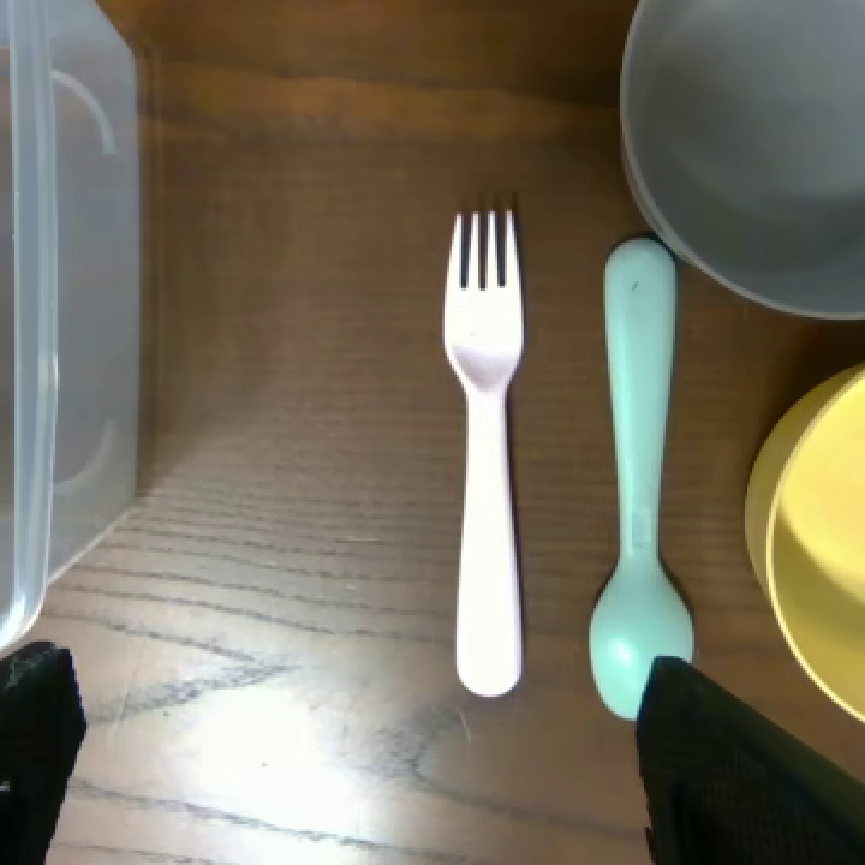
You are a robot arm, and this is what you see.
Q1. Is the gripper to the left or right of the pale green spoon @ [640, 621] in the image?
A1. left

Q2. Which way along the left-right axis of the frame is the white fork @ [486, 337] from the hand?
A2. right

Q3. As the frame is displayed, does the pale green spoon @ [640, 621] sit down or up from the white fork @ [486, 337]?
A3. down

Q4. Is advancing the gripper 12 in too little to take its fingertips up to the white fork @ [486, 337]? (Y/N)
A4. N

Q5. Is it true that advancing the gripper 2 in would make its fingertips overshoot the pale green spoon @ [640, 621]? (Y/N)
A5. N

